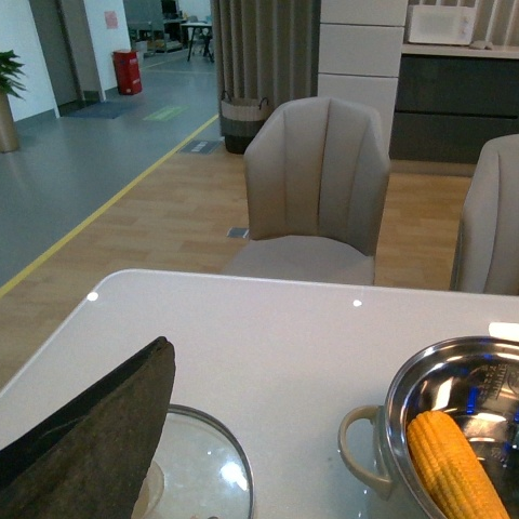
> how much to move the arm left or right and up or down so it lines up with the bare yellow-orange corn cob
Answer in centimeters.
10.3 cm to the right, 24.0 cm down
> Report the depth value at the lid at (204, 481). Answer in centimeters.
43.6 cm
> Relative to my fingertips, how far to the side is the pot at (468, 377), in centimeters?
14.8 cm to the right
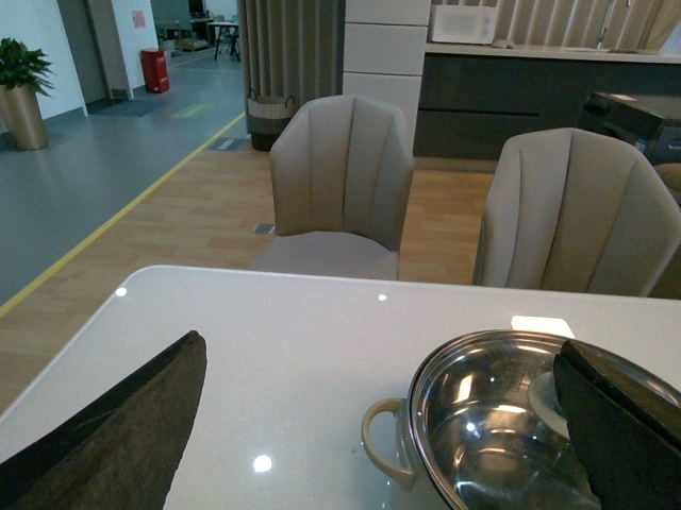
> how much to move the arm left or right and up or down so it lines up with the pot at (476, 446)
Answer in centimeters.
12.8 cm to the right, 30.2 cm down
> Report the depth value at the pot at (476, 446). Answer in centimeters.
42.2 cm
